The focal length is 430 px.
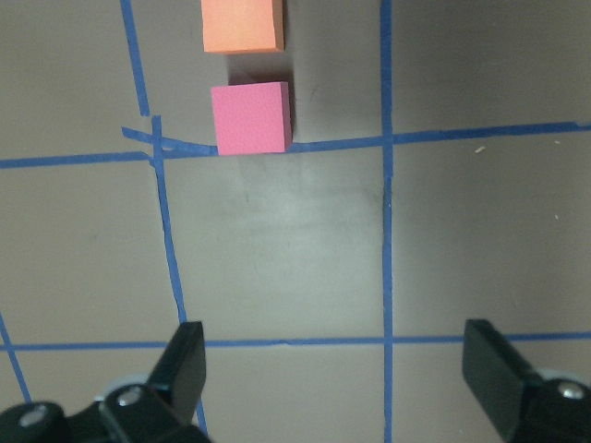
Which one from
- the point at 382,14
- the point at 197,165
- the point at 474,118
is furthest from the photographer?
the point at 197,165

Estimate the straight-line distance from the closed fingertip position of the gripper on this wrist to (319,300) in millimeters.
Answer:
334

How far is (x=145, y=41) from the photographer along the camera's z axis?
1.330 ft

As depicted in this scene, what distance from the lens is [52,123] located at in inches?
17.31

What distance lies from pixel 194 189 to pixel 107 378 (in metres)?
0.288

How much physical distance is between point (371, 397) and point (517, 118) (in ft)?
1.170

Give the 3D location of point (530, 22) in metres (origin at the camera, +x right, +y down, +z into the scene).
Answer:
(0.200, -0.173, 0.378)

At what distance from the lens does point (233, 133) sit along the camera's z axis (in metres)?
0.371

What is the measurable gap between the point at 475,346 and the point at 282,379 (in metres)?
0.434

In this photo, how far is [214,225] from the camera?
46.6cm

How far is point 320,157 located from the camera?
43.2 cm

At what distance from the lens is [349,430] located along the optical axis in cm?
55.0

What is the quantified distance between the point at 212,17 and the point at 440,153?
0.240m

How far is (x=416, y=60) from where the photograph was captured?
15.55 inches

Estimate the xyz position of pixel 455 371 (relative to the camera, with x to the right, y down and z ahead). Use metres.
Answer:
(0.180, 0.179, 0.509)

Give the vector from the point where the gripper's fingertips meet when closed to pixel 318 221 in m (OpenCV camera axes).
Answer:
(0.004, -0.037, 0.296)

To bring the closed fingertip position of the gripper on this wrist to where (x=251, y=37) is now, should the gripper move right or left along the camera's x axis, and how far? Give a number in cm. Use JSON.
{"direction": "left", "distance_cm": 5.3}

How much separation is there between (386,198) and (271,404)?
30.2cm

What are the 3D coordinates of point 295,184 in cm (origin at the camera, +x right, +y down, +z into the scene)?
(-0.7, -3.7, 44.3)

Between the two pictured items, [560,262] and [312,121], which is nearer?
[312,121]

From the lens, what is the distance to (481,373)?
0.129 metres

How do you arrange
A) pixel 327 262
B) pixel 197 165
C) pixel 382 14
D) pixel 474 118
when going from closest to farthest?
pixel 382 14 → pixel 474 118 → pixel 197 165 → pixel 327 262

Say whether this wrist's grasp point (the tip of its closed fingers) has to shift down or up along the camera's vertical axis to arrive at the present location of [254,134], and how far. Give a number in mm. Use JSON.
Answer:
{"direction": "up", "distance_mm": 112}

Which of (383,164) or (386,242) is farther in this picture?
(386,242)

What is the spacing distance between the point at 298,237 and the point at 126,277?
20.7 centimetres

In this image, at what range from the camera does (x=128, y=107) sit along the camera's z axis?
428mm

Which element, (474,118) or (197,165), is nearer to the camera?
(474,118)
